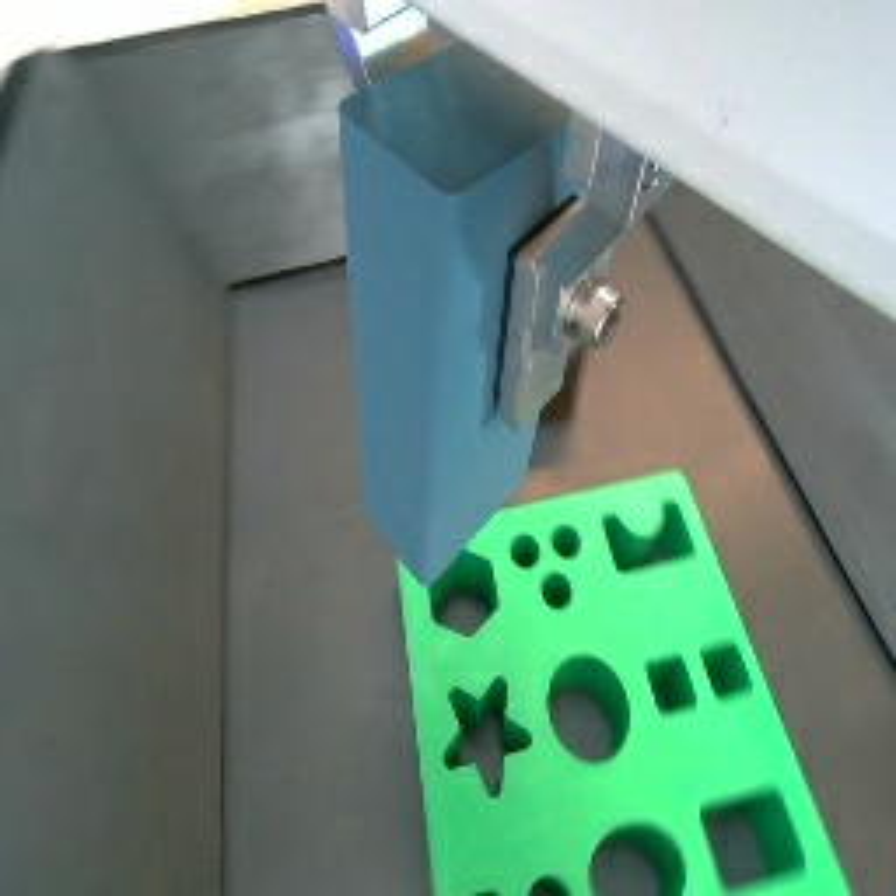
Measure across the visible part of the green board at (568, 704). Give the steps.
Real span ≈ 22.6 cm
Opposite edges: (418, 721), (763, 682)
Span in pixels = √((763 - 418)² + (721 - 682)²) = 347 px
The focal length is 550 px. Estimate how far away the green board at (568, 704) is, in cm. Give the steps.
Depth = focal length · real span / span in pixels = 550 · 22.6 / 347 = 35.8 cm
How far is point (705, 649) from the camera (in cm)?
37.0
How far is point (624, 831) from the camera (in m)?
0.336
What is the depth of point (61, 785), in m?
0.311
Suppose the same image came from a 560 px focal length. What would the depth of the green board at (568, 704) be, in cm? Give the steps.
Depth = focal length · real span / span in pixels = 560 · 22.6 / 347 = 36.5 cm
